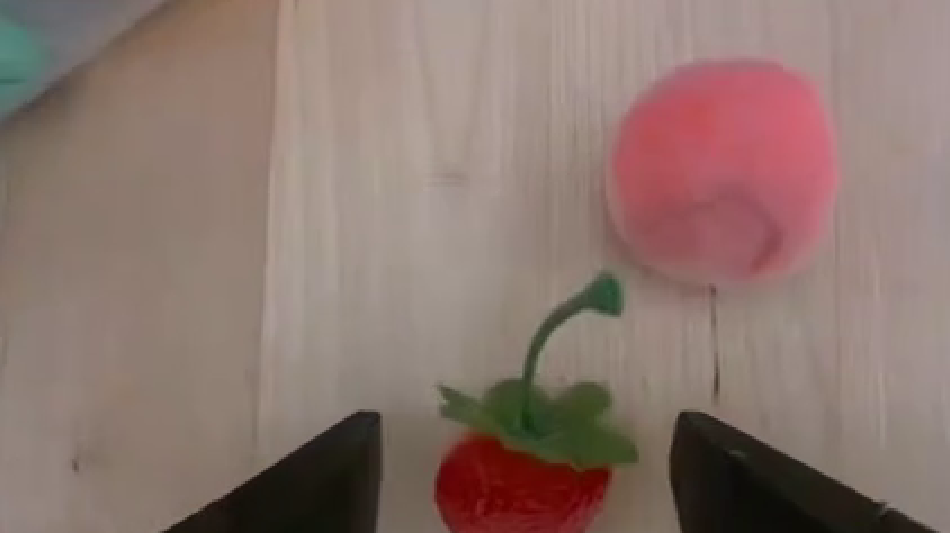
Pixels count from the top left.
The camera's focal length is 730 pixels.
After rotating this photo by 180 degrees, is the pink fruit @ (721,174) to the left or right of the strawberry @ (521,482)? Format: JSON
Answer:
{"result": "left"}
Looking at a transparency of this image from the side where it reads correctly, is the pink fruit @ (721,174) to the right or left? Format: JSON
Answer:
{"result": "right"}
